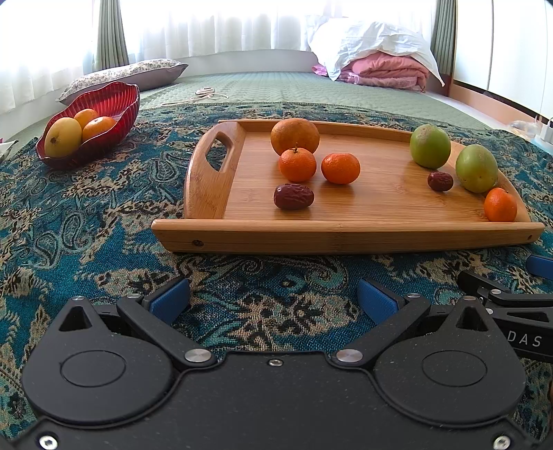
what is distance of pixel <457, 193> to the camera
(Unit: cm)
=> The distance from the camera to pixel <457, 193> is 23.8cm.
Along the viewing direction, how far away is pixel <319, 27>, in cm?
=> From where the picture was taken, pixel <319, 27> is about 122.1cm away.
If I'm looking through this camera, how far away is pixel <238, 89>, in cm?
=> Looking through the camera, pixel <238, 89> is about 78.7cm away.
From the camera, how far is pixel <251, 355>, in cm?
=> The depth at pixel <251, 355> is 6.1cm.
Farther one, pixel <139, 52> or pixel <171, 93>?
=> Of the pair pixel <139, 52> and pixel <171, 93>, the one farther out is pixel <139, 52>.
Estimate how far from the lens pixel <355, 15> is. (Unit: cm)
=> In this image, the depth of pixel <355, 15> is roughly 120.1cm.
